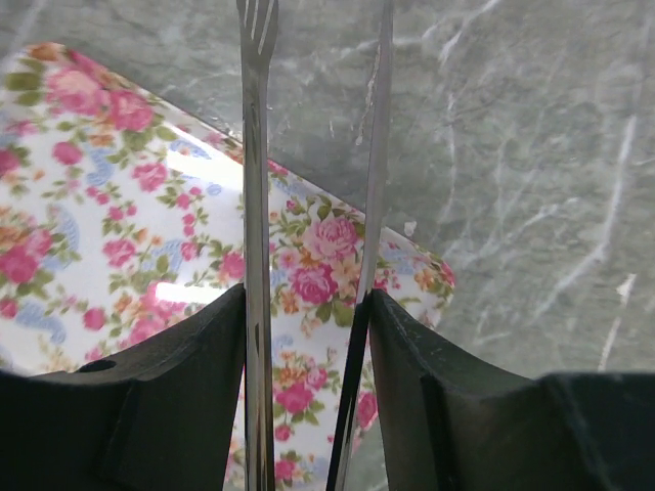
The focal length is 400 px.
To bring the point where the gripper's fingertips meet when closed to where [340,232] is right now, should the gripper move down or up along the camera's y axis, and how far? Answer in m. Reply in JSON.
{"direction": "up", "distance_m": 0.028}

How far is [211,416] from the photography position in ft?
0.33

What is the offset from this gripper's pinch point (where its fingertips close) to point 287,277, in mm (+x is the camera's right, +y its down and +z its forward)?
(-20, 2, 120)

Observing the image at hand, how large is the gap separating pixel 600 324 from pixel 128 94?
14.39 inches

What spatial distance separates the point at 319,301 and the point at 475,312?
115mm

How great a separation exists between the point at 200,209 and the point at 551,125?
9.42 inches

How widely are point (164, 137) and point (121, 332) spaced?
0.13 m

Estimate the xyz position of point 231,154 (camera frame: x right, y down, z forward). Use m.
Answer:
(-0.058, -0.058, 0.248)

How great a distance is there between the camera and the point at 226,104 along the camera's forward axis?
0.810 ft

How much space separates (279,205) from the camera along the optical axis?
0.26m

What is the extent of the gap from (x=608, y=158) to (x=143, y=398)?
322 mm

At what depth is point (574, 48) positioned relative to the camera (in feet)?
0.85

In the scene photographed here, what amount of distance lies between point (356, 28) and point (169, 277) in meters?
0.20

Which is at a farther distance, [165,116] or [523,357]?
[523,357]

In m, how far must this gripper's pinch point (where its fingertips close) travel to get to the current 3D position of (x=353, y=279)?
0.13

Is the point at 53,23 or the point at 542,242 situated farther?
the point at 542,242

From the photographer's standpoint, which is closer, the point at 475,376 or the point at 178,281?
the point at 475,376

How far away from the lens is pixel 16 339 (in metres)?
0.26

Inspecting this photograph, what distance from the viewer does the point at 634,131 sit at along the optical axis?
10.77 inches

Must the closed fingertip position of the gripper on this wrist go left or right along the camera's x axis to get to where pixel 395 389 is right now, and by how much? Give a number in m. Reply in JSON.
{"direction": "right", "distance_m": 0.022}

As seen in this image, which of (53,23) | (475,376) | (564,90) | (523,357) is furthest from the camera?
(523,357)

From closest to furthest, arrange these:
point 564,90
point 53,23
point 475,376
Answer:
1. point 475,376
2. point 53,23
3. point 564,90

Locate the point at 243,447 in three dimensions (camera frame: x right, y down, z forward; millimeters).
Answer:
(-61, 147, 294)

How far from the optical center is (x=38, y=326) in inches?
10.27

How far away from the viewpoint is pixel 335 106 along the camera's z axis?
0.830 ft

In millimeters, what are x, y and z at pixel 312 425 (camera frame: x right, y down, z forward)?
(-10, 131, 295)

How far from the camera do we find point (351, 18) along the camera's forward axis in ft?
0.80
